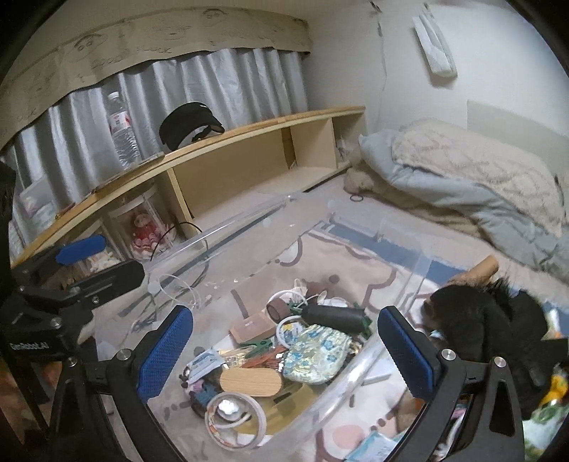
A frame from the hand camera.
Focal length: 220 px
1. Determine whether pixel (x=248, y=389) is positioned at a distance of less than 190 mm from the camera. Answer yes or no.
no
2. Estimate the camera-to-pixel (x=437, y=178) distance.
around 538 mm
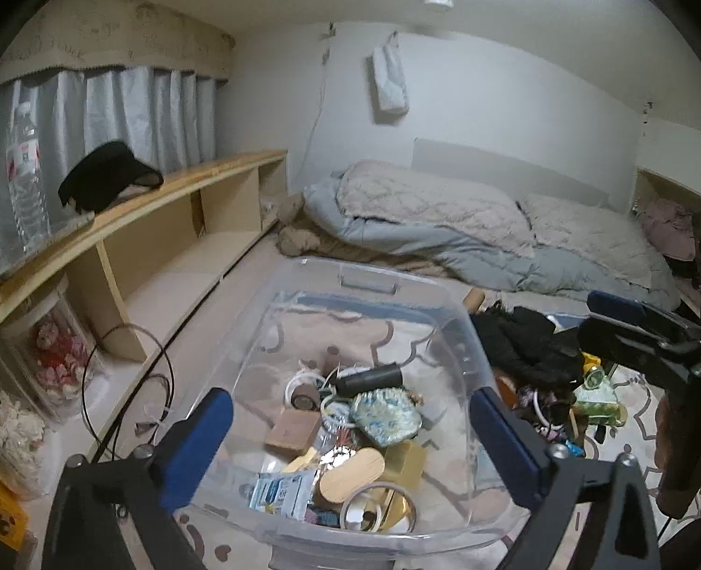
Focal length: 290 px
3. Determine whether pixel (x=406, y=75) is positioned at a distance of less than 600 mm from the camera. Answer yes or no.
no
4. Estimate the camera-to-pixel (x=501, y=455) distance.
around 74 mm
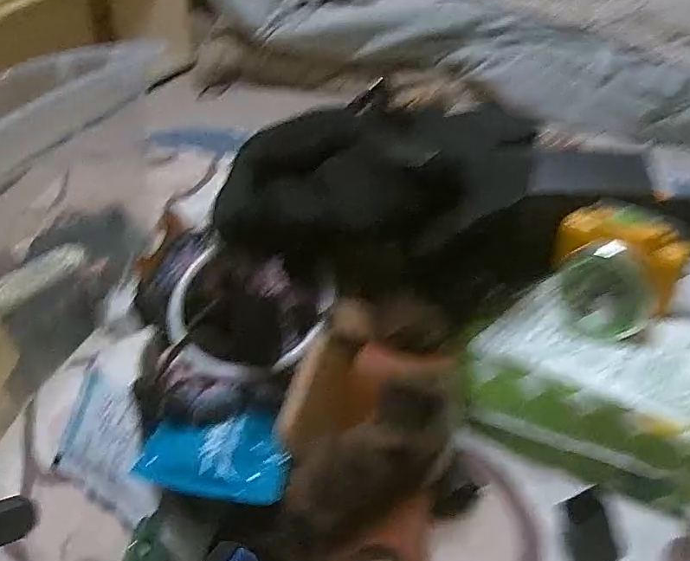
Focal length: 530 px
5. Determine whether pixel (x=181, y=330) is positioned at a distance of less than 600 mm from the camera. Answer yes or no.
yes
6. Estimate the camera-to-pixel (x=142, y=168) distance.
around 433 mm
